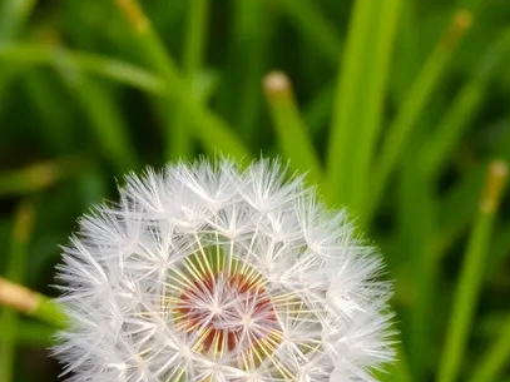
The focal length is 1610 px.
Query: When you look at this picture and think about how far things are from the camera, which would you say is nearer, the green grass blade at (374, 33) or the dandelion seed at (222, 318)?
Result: dandelion seed
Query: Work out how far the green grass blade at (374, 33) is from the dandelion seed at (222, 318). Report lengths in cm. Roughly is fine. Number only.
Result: 7
